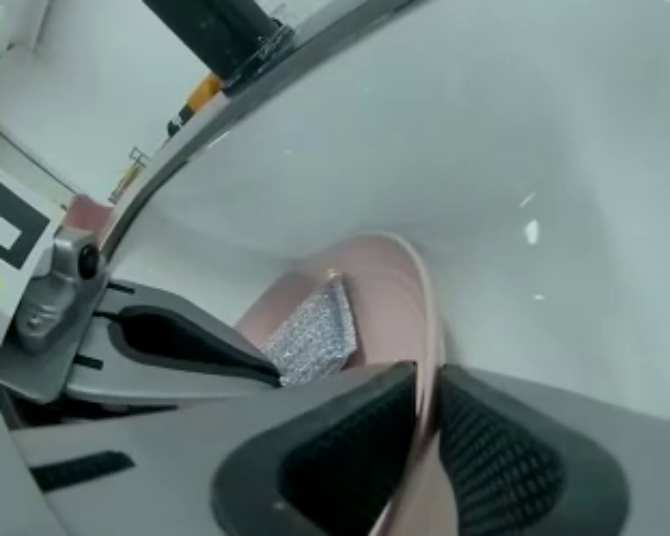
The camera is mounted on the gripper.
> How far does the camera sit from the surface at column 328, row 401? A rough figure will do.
about 9 cm
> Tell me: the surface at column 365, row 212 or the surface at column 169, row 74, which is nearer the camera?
the surface at column 365, row 212
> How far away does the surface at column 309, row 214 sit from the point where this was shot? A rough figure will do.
about 24 cm
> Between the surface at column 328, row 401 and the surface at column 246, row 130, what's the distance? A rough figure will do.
about 18 cm
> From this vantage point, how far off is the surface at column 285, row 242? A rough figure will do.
about 27 cm
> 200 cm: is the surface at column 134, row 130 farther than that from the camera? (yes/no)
yes
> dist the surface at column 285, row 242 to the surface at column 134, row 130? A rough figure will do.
about 469 cm
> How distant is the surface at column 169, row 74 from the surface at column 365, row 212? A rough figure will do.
about 392 cm
